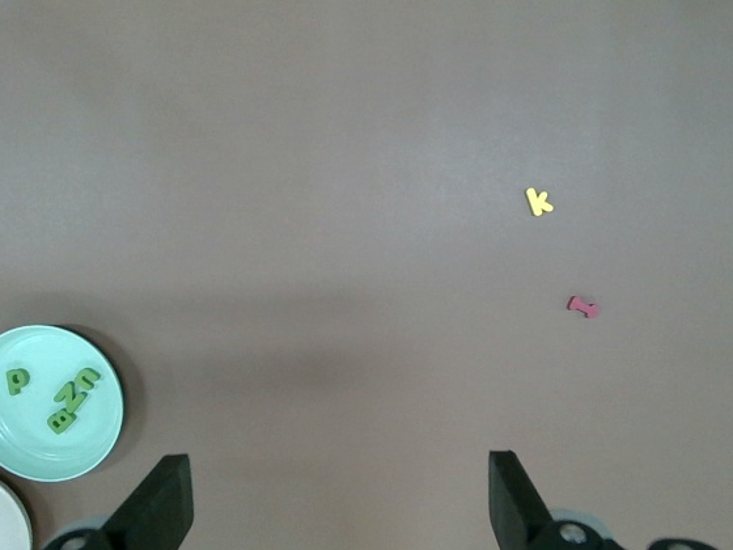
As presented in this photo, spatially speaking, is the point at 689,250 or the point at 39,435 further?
the point at 39,435

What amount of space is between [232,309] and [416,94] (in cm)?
33.8

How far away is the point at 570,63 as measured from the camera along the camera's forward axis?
57.3 cm

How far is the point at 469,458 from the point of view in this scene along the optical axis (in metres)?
0.62

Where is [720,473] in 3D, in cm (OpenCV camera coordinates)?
(43.4, 24.3, 60.7)

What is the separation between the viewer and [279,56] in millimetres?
592

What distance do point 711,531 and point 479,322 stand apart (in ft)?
1.28

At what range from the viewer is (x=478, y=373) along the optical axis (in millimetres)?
613

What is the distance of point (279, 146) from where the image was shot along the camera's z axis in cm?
60.2

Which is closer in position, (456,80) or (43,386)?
(456,80)

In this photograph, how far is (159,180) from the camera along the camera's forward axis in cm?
61.4

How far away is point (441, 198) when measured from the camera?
59.6 centimetres

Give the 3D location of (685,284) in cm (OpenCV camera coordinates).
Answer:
(37.7, 1.2, 58.8)

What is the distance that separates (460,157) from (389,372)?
0.27 metres

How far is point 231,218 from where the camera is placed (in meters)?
0.61

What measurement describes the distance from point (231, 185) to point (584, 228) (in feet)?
1.39

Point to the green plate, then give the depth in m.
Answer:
(32, 445), 0.643 m

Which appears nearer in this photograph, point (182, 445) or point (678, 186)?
point (678, 186)
